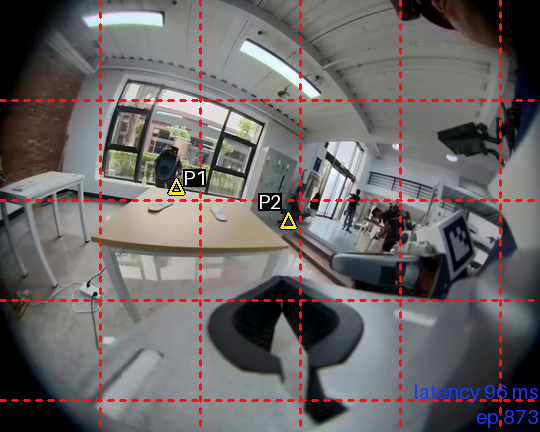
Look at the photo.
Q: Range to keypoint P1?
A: Keypoint P1 lies at roughly 2.41 metres from the camera.
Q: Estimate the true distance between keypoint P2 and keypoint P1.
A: Measured point to point, keypoint P2 and keypoint P1 are 3.01 metres apart.
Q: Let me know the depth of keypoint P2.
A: Looking through the camera, keypoint P2 is about 3.63 metres away.
